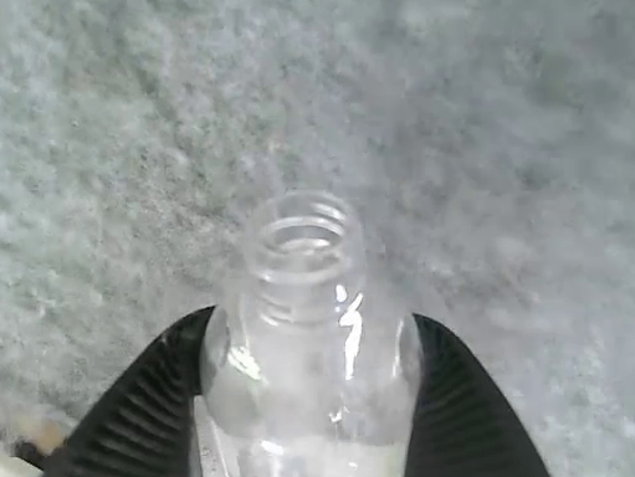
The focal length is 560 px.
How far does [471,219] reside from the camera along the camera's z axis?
0.483ft

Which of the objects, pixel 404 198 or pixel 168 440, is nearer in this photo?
pixel 168 440

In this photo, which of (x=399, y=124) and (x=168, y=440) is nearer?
(x=168, y=440)

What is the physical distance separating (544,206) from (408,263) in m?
0.039

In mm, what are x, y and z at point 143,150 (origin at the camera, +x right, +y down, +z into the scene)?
(-47, -24, 152)

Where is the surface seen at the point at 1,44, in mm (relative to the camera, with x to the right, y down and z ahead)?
(-79, -49, 142)

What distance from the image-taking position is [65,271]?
18.4cm

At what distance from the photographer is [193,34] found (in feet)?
0.433

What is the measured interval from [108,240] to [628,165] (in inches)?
5.64

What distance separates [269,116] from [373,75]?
0.092ft

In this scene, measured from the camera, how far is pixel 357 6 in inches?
4.81

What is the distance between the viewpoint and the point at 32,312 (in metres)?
0.198

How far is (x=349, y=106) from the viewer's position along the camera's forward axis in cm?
13.5

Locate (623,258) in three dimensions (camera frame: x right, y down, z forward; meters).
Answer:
(0.079, 0.005, 0.147)

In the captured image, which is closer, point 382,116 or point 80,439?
point 80,439

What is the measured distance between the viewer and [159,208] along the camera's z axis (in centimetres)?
16.3

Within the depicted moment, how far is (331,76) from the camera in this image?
13.2cm

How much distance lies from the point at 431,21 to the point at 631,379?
12.3 cm

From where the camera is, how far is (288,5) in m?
0.124

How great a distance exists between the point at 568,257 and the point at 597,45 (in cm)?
5.5

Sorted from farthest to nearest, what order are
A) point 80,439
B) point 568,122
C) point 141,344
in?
point 141,344, point 568,122, point 80,439

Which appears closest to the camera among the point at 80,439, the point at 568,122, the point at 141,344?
the point at 80,439
